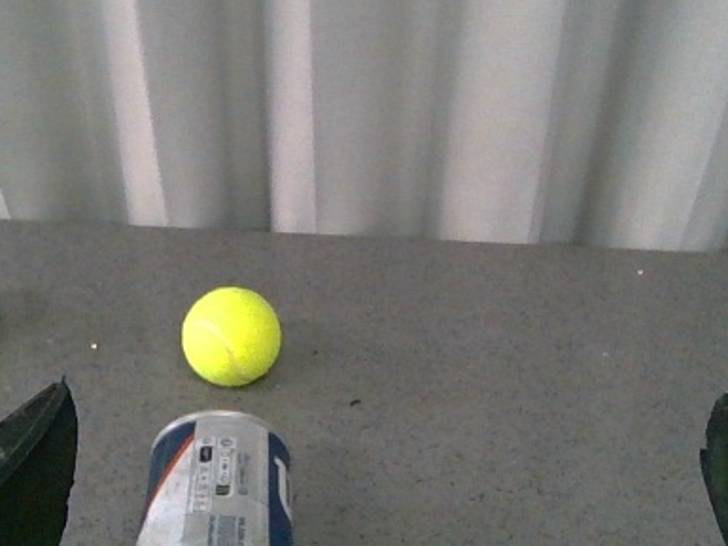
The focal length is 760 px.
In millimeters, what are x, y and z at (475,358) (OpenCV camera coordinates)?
(82, 63, 570)

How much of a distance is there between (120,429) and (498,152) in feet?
1.306

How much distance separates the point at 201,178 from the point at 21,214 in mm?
182

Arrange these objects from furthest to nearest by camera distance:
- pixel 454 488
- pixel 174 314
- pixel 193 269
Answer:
pixel 193 269 → pixel 174 314 → pixel 454 488

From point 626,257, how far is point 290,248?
31.1 cm

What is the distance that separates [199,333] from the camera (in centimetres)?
49.8

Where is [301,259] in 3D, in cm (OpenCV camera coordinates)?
(-5.7, -1.2, 68.0)

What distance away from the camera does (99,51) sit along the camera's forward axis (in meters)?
0.636

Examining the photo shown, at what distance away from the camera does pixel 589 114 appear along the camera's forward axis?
0.687 meters

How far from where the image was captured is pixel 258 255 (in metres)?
0.683

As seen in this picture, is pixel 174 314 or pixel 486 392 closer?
pixel 486 392

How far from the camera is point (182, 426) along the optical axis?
0.396 m

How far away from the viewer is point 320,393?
52.8 centimetres

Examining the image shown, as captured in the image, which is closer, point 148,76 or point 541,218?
point 148,76

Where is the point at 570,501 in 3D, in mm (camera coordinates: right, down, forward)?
(121, 135, 458)

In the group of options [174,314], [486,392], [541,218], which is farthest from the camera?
[541,218]

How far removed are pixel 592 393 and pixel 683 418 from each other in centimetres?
6.0

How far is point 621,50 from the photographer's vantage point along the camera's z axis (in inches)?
25.86

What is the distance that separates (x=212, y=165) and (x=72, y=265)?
15.9cm

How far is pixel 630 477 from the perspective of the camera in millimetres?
477

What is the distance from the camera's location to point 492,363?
0.564 metres

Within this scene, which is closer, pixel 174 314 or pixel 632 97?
pixel 174 314

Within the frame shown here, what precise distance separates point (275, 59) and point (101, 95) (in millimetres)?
167
